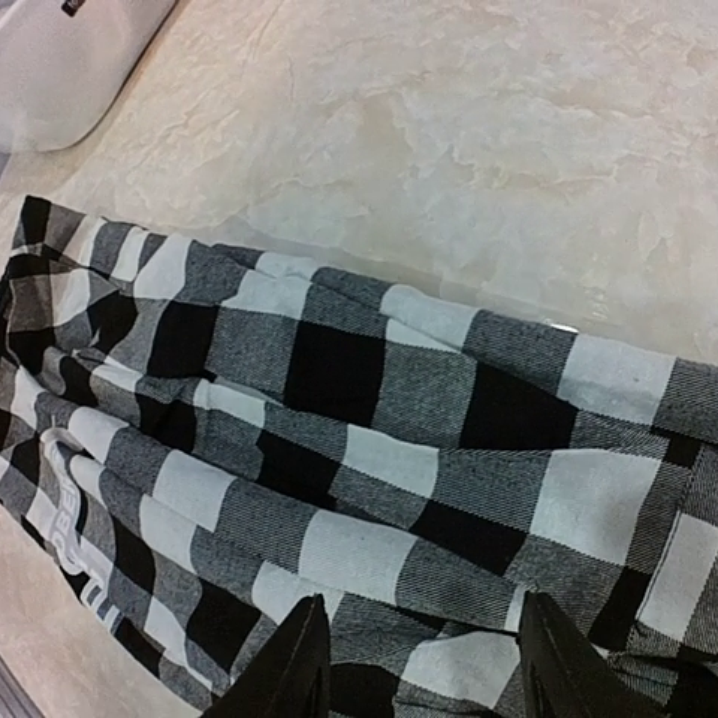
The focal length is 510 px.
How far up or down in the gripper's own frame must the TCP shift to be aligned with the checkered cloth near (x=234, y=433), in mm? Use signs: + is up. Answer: -35
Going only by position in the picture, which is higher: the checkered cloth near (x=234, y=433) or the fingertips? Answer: the checkered cloth near (x=234, y=433)
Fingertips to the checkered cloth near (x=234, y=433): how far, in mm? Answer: 151
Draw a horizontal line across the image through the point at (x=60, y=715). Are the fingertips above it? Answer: yes
